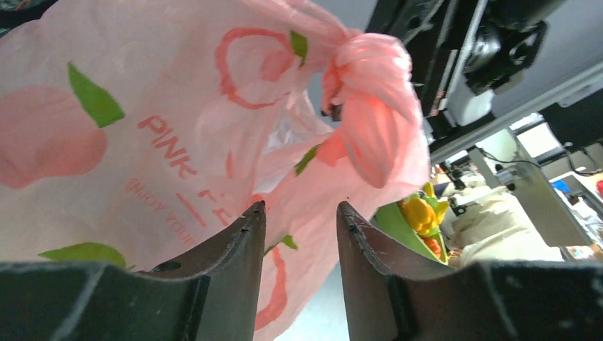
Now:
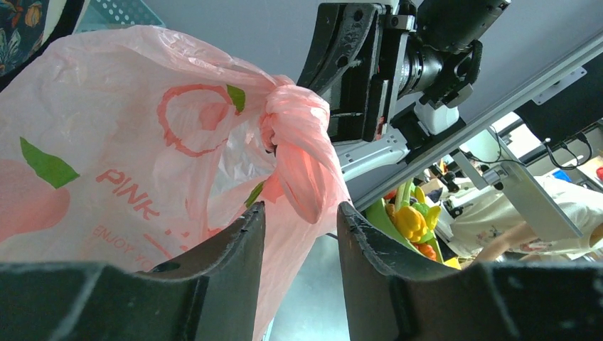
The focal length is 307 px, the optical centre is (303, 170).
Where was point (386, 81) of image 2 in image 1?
[454, 51]
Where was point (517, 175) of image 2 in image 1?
[531, 177]
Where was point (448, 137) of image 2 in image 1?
[475, 129]
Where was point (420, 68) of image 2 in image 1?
[482, 44]
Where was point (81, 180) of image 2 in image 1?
[122, 124]
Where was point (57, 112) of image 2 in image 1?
[111, 38]
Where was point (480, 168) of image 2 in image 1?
[494, 166]
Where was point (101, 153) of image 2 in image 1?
[150, 94]
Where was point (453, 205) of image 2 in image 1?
[457, 203]
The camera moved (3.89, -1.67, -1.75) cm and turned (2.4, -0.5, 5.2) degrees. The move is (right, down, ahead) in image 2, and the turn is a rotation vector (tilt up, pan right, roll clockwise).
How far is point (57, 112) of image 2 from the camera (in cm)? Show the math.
In image 1: (111, 38)
Lens distortion: small
Corrected for the turn = (111, 38) rotated by (-2.4, 0.5, -5.2) degrees = (107, 71)
Parallax in x = 107 - 57 = 50 px
Pixels from centre = 107 - 303 = -196 px
Depth = (focal length × move right - pixels from centre × move ahead) / parallax = (307 × 3.89 - (-196) × (-1.75)) / 50 = (1194.23 - 343) / 50 = 851.23 / 50 = 17.0 cm
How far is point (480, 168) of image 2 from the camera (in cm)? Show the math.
In image 1: (494, 166)
Lens distortion: small
Corrected for the turn = (494, 166) rotated by (-2.4, 0.5, -5.2) degrees = (497, 161)
Parallax in x = 497 - 480 = 17 px
Pixels from centre = 497 - 303 = 194 px
Depth = (focal length × move right - pixels from centre × move ahead) / parallax = (307 × 3.89 - 194 × (-1.75)) / 17 = (1194.23 - (-339.5)) / 17 = 1533.73 / 17 = 90.2 cm
